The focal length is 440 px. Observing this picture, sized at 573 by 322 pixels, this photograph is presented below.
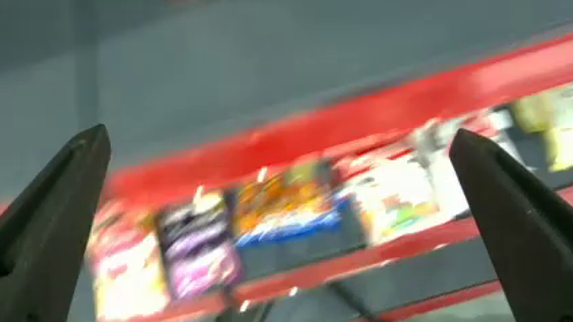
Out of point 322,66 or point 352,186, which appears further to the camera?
point 352,186

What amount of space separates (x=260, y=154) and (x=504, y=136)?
0.560m

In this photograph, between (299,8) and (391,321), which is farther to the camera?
(391,321)

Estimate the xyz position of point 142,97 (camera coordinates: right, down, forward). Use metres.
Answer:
(-0.122, -0.053, 0.363)

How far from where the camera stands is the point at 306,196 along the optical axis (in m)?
0.714

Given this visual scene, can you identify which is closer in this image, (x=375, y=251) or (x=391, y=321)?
(x=375, y=251)

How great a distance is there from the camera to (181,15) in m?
0.403

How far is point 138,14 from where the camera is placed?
0.415m

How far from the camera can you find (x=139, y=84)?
37.1 centimetres

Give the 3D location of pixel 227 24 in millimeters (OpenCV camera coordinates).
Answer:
(-53, -120, 387)

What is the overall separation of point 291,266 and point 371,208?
155 mm

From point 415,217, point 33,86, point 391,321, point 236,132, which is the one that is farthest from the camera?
point 391,321

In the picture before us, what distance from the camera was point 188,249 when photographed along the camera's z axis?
0.717m

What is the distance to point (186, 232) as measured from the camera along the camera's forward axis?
73.1 cm

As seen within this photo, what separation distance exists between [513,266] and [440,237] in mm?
652

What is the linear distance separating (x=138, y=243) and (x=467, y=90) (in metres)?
0.573

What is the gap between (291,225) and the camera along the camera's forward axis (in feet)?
2.286

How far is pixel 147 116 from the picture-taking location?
35.2 centimetres

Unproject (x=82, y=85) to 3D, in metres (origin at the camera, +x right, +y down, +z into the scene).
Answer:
(-0.184, -0.068, 0.382)

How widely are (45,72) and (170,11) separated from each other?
0.435 feet

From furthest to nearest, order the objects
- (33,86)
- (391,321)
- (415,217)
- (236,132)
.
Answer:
(391,321) > (415,217) > (33,86) > (236,132)

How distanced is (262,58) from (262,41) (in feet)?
0.063

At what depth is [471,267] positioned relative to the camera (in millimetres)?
1049
